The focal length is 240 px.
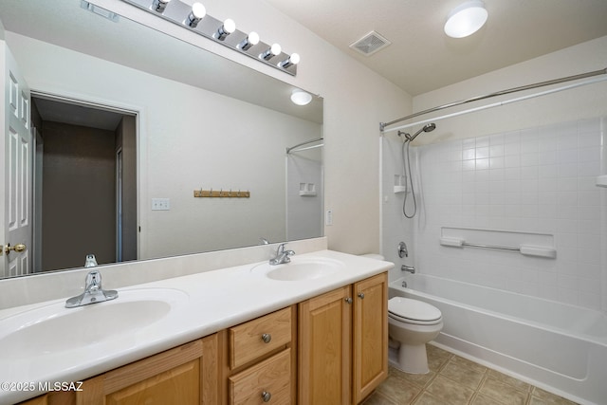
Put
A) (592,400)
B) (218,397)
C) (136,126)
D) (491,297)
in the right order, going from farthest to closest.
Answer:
(491,297), (592,400), (136,126), (218,397)

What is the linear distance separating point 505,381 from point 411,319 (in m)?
0.75

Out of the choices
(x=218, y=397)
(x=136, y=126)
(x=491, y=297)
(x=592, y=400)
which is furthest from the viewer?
(x=491, y=297)

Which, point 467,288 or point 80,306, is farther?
point 467,288

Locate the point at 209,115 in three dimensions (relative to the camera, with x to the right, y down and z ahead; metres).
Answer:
(-0.53, -0.49, 1.34)

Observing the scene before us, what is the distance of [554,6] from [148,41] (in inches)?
96.0

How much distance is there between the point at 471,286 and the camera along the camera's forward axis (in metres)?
2.42

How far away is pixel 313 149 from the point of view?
1815 millimetres

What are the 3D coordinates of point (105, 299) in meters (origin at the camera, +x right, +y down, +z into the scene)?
(-0.72, 0.35, 0.87)

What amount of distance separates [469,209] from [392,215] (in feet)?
2.58

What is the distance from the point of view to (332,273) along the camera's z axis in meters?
1.29

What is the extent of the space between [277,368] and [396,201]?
213 centimetres

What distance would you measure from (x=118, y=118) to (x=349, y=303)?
4.51 ft

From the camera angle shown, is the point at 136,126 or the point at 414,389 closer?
the point at 136,126

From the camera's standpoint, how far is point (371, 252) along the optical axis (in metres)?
2.31

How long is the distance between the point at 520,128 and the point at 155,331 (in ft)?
10.0

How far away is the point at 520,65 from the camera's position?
7.27 feet

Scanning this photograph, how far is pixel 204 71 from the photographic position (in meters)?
1.32

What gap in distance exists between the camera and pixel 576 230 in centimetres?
194

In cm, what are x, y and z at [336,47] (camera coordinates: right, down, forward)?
(27, -125, 196)

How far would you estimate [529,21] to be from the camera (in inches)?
66.7

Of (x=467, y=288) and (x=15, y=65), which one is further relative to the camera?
(x=467, y=288)

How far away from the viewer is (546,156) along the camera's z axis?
6.82 feet
